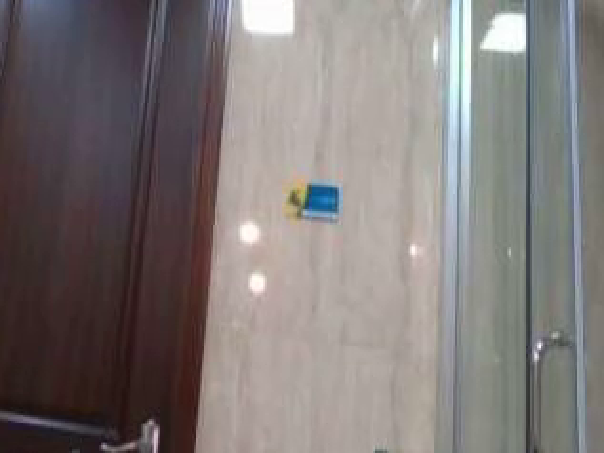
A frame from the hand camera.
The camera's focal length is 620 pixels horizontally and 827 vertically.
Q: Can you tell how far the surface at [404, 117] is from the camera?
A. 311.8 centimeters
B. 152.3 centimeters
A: B
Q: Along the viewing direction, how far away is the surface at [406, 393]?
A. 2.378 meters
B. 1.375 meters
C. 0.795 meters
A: B
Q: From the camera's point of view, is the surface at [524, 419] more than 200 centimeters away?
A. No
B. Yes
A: A
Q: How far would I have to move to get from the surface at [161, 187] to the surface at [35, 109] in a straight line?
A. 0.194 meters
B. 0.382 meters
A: B
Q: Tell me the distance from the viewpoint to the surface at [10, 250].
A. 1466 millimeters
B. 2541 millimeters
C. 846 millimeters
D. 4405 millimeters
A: A
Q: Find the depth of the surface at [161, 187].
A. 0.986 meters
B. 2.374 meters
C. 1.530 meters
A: C
